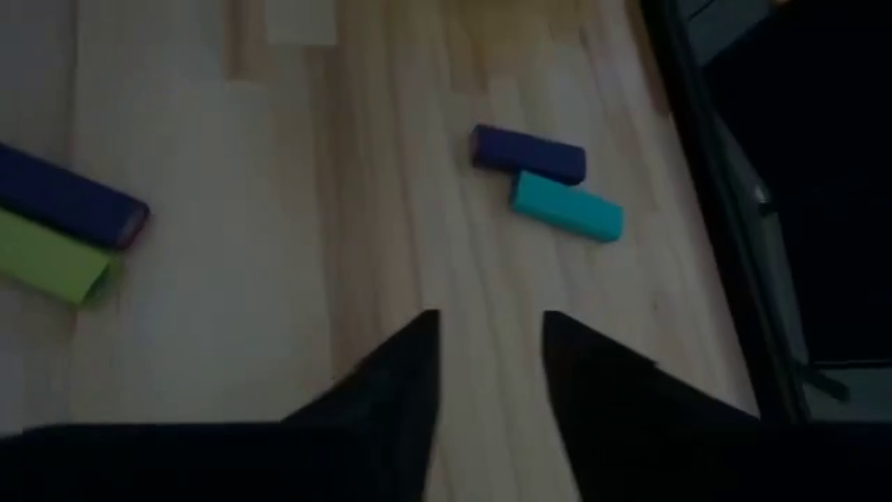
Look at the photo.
Someone who gets it right says the teal oblong plastic block at column 567, row 208 is on which side of the gripper in the camera view, left or right?
(A) left
(B) right
B
To separate the teal oblong plastic block at column 567, row 208 from the yellow-green block at column 48, row 260 by inserting the gripper between them, on which side of the teal oblong plastic block at column 567, row 208 does it enter in the image, left or right?
(A) right
(B) left
B
If a portrait-mode effect kept the foreground crisp and blurred the background, which of the teal oblong plastic block at column 567, row 208 or the yellow-green block at column 48, row 260 would end up sharper?
(A) the yellow-green block
(B) the teal oblong plastic block
A
